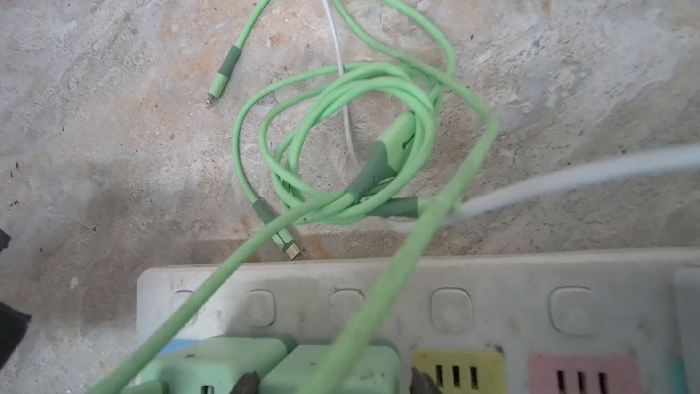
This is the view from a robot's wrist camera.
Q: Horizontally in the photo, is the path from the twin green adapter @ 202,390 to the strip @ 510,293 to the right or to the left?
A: right
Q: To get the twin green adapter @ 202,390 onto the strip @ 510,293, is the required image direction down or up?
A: up
